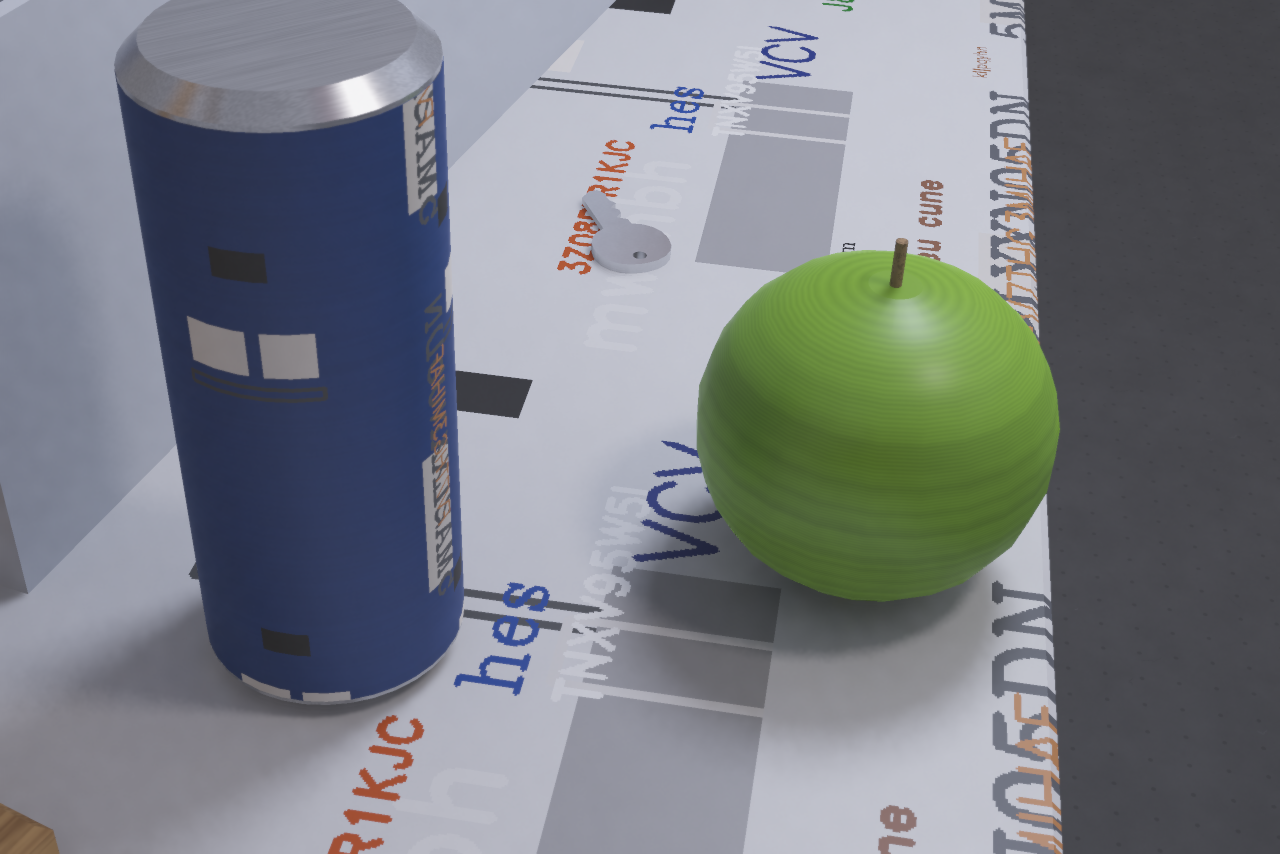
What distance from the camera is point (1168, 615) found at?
4.135 feet

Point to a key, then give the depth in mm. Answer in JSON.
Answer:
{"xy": [624, 239], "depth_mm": 480}

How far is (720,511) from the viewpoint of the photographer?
35.5cm

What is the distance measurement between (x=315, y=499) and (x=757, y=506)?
9.0 centimetres

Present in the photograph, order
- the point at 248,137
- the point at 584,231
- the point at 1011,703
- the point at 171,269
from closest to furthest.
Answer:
the point at 248,137 → the point at 171,269 → the point at 1011,703 → the point at 584,231

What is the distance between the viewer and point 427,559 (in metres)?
0.323

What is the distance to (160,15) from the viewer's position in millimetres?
277

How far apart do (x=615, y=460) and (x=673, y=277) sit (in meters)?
0.085

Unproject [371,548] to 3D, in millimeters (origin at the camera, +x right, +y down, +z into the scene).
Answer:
(-50, 22, 311)

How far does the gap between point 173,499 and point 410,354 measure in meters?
0.119

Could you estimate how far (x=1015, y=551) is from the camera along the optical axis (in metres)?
0.382

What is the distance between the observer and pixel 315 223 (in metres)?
0.267

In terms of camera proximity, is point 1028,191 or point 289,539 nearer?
point 289,539

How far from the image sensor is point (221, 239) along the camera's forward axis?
10.55 inches

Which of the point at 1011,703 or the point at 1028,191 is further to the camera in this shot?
the point at 1028,191

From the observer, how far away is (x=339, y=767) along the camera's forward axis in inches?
12.75

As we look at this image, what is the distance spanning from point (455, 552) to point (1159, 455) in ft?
3.882

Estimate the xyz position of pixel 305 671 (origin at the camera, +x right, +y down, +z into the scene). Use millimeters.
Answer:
(-65, 47, 325)
